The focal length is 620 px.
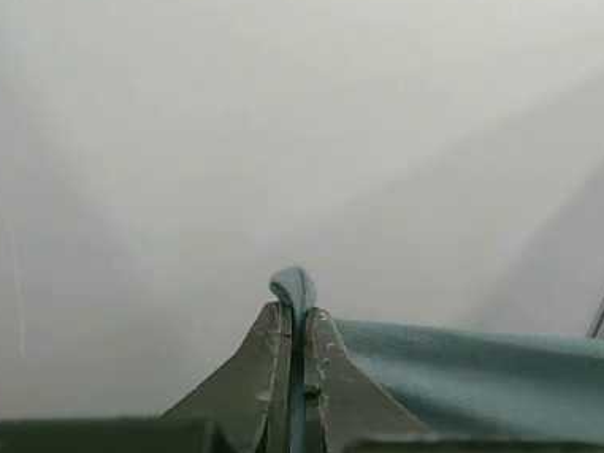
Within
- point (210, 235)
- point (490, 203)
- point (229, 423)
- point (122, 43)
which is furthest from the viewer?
point (490, 203)

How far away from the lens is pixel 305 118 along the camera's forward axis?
2.656 feet

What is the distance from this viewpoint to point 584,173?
0.980m

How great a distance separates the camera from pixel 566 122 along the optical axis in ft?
3.051

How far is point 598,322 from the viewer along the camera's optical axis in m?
1.121

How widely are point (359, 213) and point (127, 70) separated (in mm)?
370

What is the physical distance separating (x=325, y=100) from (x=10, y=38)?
37.5 centimetres

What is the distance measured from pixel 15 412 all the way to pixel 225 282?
35.4 cm

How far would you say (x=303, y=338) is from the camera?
0.383ft

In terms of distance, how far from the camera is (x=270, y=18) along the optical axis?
2.441 feet

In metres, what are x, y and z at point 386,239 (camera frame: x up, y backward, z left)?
(-0.020, -0.926, -0.126)

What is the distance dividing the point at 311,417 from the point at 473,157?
87.4 cm

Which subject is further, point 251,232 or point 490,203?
point 490,203

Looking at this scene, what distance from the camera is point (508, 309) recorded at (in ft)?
3.476

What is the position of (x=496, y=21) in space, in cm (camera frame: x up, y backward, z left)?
(27.6, -83.0, -26.2)

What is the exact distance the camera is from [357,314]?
0.970m

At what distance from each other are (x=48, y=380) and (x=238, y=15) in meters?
0.562

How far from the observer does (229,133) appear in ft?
2.584

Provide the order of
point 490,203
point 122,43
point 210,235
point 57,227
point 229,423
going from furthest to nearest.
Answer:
1. point 490,203
2. point 210,235
3. point 57,227
4. point 122,43
5. point 229,423

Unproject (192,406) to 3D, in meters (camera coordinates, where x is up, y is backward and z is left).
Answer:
(-0.025, -0.084, 0.015)

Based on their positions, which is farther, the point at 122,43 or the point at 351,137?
the point at 351,137

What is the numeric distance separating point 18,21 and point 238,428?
2.316 ft

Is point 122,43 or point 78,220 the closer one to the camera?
point 122,43
